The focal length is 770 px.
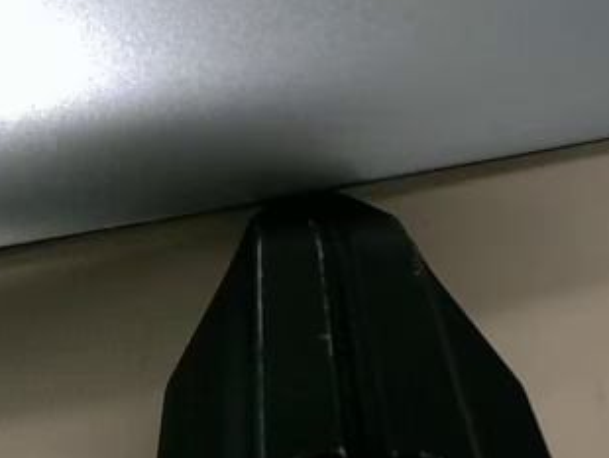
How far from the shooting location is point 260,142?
8.6 cm

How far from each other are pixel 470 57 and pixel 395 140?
1.3 centimetres

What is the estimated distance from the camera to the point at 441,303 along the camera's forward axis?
73 millimetres

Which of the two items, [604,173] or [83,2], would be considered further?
[604,173]

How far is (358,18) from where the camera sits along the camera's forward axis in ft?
0.274

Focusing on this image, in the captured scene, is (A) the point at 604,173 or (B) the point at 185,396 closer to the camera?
(B) the point at 185,396

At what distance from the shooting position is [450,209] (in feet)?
0.321

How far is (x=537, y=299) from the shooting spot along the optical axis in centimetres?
10.9

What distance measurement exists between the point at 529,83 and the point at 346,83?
2.4 cm

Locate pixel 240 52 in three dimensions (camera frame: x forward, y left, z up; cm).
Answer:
(8.1, 0.7, 1.9)

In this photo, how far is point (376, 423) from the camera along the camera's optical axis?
63mm

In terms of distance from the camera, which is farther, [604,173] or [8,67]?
[604,173]

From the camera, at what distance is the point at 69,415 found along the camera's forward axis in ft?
0.300

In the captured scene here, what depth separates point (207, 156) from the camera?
85 millimetres

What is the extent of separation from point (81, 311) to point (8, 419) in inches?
0.63

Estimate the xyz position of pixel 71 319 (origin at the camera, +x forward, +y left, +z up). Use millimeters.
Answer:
(87, 27, -10)

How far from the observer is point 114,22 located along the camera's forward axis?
0.249ft

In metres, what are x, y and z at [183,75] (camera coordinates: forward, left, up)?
(0.080, 0.013, 0.016)

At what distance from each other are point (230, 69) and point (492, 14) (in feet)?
0.101
